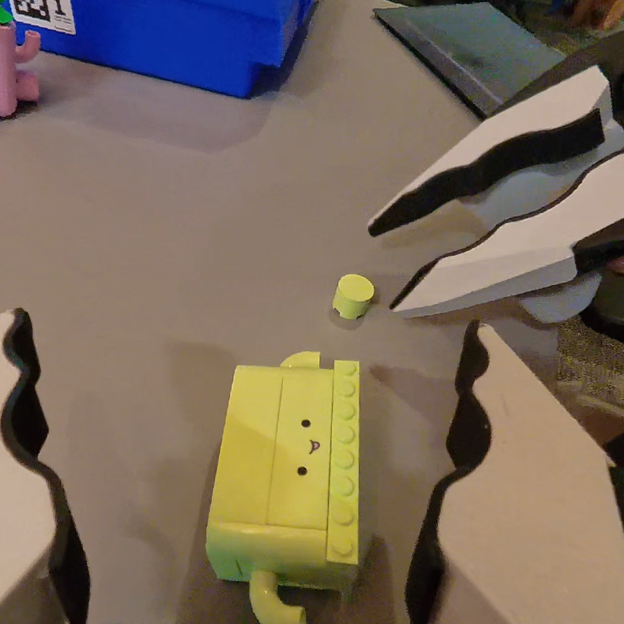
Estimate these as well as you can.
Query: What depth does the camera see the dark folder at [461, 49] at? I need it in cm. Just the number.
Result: 42.0
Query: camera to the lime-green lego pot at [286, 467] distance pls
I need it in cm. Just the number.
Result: 14.8
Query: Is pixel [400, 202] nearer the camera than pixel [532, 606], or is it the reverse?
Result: pixel [532, 606]
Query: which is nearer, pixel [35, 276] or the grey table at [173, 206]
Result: pixel [35, 276]
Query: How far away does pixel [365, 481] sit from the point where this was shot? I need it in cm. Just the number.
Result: 19.1
